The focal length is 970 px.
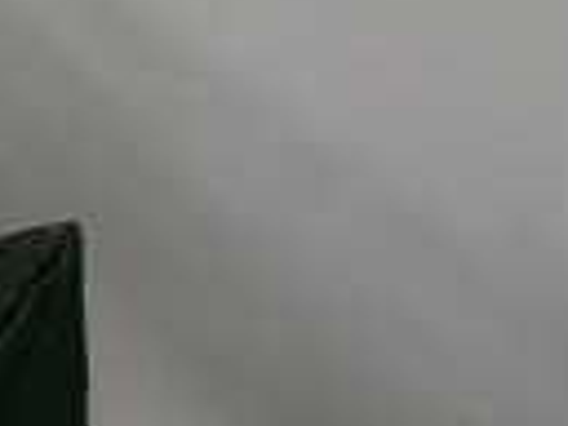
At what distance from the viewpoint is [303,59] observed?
233mm

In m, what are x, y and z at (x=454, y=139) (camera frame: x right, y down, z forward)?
(0.038, -0.016, 0.212)

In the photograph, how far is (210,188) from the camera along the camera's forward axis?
0.212 metres

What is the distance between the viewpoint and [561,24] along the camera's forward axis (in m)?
0.229

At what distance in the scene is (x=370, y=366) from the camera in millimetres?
182

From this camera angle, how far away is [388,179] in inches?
8.17

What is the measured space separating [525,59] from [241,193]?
74 millimetres

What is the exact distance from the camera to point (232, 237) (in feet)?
0.667

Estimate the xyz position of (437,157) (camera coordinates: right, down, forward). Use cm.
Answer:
(3.3, -1.2, 21.0)

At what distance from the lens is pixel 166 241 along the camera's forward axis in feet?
0.673

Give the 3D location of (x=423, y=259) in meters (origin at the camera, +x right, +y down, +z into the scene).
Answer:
(0.028, 0.009, 0.195)

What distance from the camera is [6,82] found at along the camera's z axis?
0.791 feet

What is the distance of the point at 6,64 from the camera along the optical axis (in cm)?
24.5
